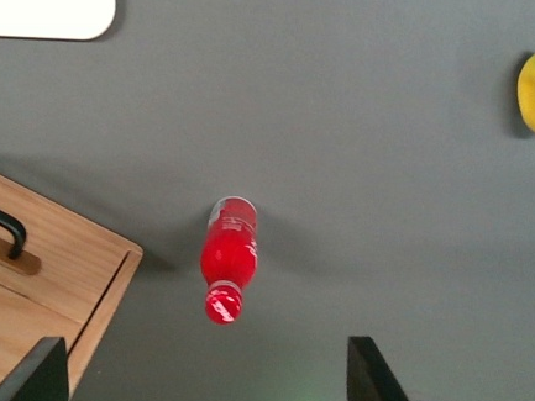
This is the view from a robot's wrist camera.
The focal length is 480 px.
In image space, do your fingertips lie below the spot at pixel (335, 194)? yep
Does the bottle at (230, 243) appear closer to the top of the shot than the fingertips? yep
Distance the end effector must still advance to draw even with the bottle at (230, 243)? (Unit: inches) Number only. 10.5
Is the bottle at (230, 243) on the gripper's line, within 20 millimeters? nope
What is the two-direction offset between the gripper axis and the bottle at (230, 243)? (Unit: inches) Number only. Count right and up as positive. 0.3, -1.4
